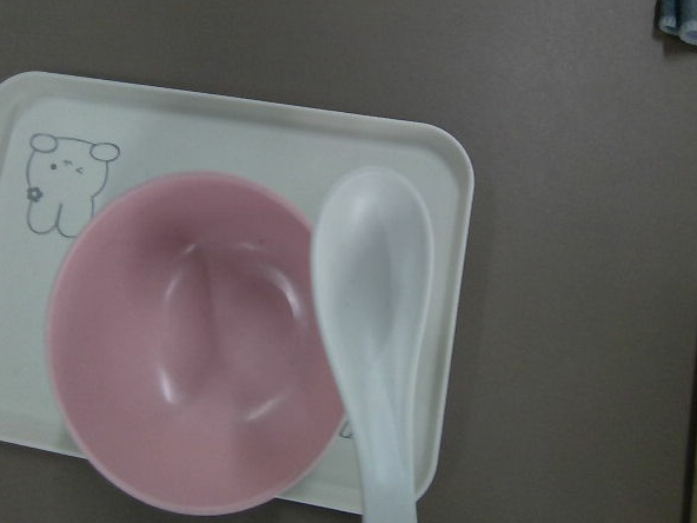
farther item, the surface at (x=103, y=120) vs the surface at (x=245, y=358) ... the surface at (x=103, y=120)
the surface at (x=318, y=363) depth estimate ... 0.28 m
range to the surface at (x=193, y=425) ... 0.27 m
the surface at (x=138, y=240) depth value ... 0.25 m
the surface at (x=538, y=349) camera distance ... 0.30 m
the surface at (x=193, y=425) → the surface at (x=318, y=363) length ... 0.07 m
